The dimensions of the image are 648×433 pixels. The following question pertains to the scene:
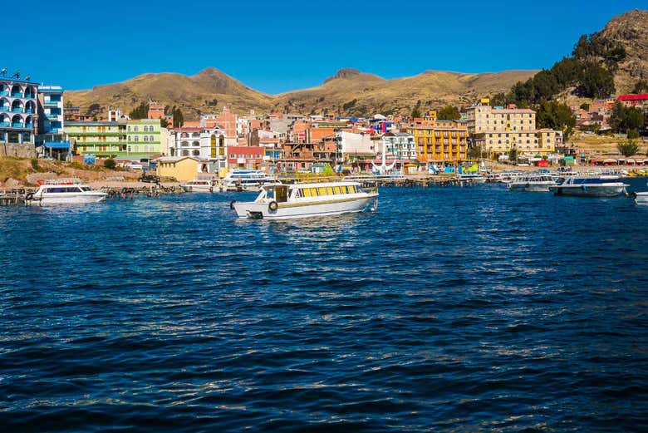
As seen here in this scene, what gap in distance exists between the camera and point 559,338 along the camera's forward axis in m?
19.7

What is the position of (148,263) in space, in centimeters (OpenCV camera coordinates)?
(-957, 258, 3594)

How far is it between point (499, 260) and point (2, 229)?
136 ft

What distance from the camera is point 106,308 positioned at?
24422 millimetres

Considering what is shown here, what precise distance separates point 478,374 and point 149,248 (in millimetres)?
30689

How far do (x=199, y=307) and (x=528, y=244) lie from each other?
2511 centimetres

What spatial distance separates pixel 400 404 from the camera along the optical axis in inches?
571

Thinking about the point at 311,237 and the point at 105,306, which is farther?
the point at 311,237

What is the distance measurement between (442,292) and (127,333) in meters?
12.6

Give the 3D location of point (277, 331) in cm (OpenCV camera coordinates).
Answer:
(-147, 360, 2069)

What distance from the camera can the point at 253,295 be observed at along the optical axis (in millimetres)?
26609

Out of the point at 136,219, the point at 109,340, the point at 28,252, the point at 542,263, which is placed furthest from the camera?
the point at 136,219

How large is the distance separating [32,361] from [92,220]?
48263 mm

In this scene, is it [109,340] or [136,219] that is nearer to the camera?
[109,340]

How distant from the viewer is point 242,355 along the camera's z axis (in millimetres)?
18031

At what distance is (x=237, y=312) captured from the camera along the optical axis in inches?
918

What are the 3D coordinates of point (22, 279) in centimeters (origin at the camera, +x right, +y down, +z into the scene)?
(-1411, 295, 3081)

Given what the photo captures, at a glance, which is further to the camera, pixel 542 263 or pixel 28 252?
pixel 28 252

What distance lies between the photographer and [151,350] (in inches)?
736

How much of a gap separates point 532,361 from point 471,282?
1145 cm

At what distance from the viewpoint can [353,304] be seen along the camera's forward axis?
2481 centimetres

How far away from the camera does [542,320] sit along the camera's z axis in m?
21.9

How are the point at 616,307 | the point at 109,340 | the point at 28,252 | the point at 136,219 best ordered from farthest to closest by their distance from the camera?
1. the point at 136,219
2. the point at 28,252
3. the point at 616,307
4. the point at 109,340
